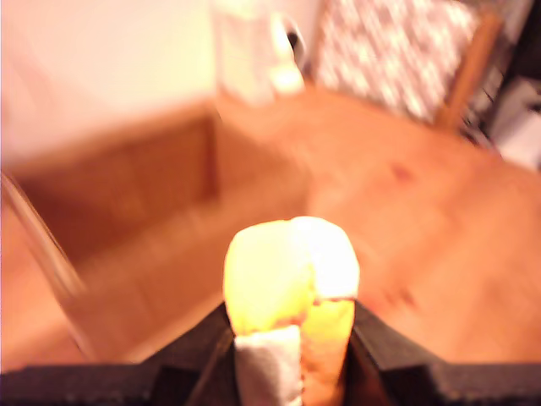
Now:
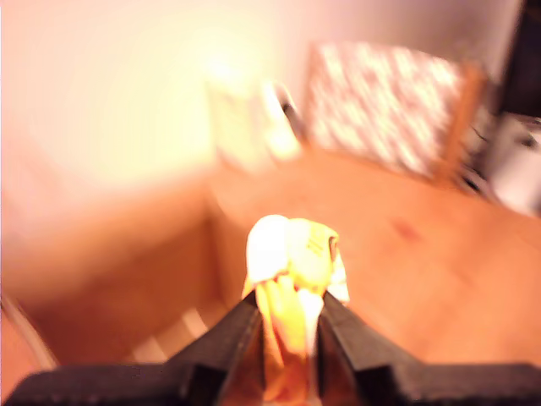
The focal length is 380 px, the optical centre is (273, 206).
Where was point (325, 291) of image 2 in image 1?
moved
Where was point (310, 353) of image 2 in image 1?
moved
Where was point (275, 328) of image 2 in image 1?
moved
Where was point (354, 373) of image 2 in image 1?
on the gripper
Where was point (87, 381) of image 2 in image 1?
on the gripper
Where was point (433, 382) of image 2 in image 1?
on the gripper
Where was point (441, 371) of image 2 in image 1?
on the gripper
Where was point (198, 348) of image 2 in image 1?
on the gripper
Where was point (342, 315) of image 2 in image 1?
on the gripper
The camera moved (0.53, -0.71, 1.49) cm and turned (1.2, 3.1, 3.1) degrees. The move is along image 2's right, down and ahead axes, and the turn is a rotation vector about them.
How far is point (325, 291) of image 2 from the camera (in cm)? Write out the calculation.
Same point in image 1: it moved, so can't triangulate
Depth by eye ~ 11.3 cm
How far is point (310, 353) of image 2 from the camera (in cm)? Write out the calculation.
Same point in image 1: it moved, so can't triangulate
Depth by eye ~ 10.0 cm
